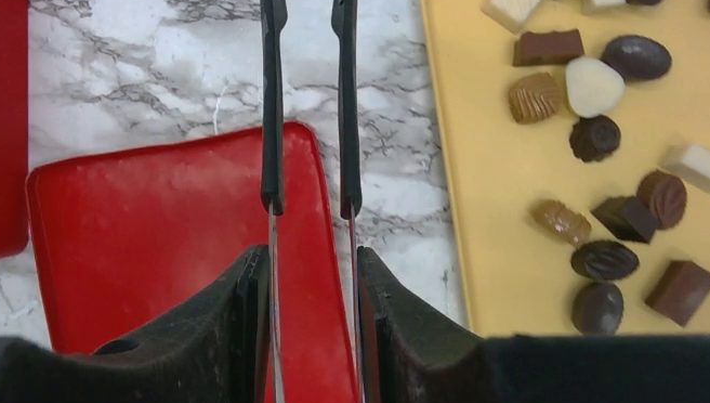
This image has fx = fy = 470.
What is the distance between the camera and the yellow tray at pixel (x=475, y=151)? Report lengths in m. 0.298 metres.
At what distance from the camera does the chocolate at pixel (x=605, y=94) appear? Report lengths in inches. 10.9 inches.
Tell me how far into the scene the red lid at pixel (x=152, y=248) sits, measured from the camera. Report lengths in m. 0.310 metres.
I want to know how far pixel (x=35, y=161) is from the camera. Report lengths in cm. 31.0 centimetres.
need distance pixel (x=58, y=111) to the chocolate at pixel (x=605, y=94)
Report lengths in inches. 13.7 inches.
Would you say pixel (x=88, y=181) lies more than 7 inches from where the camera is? Yes.
